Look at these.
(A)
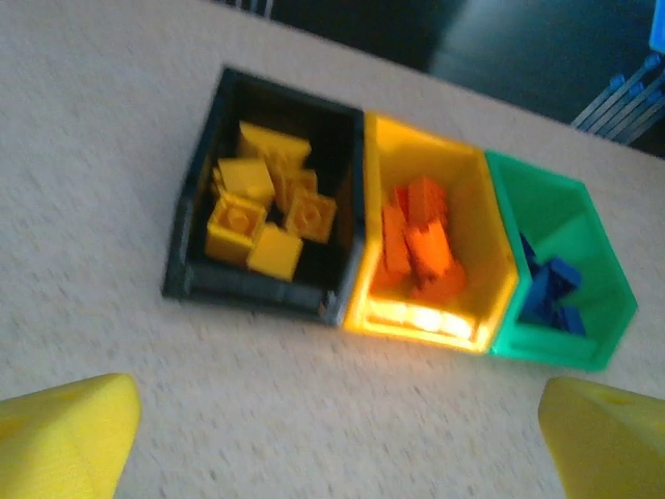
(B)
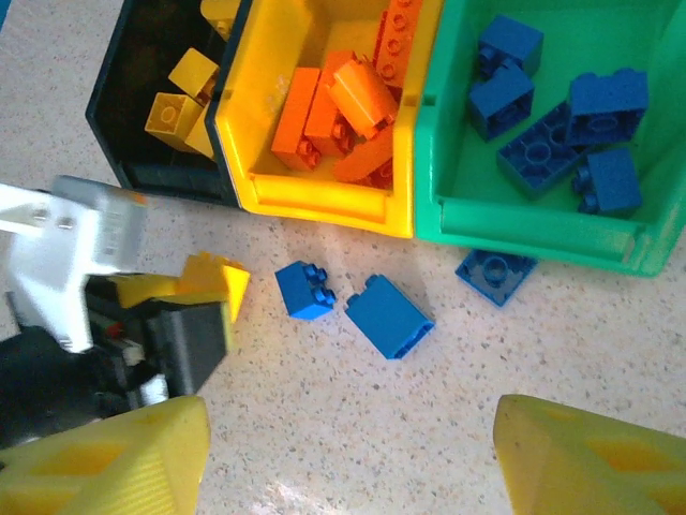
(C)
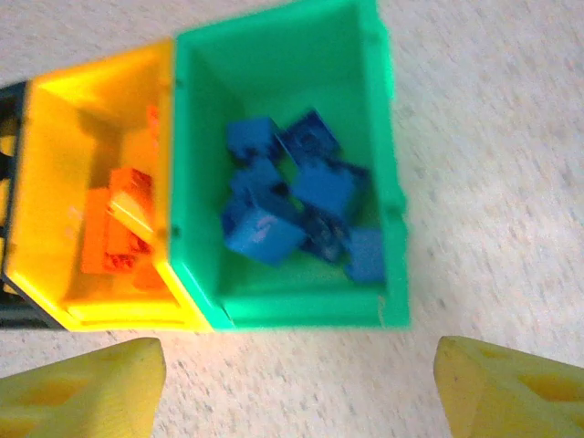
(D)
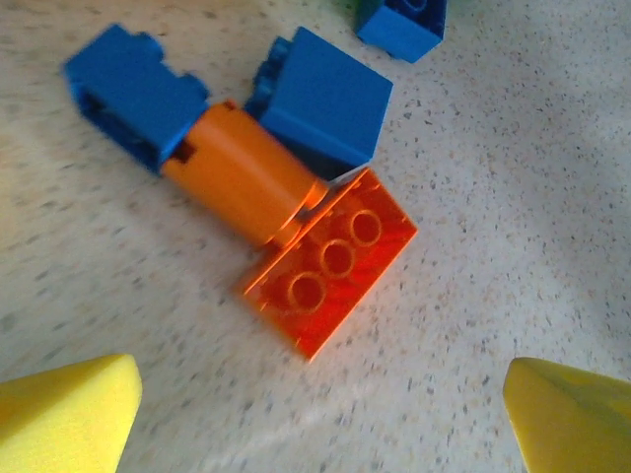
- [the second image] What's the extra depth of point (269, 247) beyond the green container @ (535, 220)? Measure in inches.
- about 4.1 inches
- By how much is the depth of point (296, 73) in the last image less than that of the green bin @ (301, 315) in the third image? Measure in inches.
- 3.3 inches
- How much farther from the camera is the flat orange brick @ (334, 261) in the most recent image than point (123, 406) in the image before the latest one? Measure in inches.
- 2.4 inches
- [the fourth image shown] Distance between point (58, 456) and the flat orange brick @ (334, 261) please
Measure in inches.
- about 3.5 inches
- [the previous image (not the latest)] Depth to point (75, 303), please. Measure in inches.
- about 9.7 inches
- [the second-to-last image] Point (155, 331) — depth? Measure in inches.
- about 10.9 inches
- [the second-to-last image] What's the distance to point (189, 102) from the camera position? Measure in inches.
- about 8.1 inches
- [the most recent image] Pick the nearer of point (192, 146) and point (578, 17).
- point (192, 146)
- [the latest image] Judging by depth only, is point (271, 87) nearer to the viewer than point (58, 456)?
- no
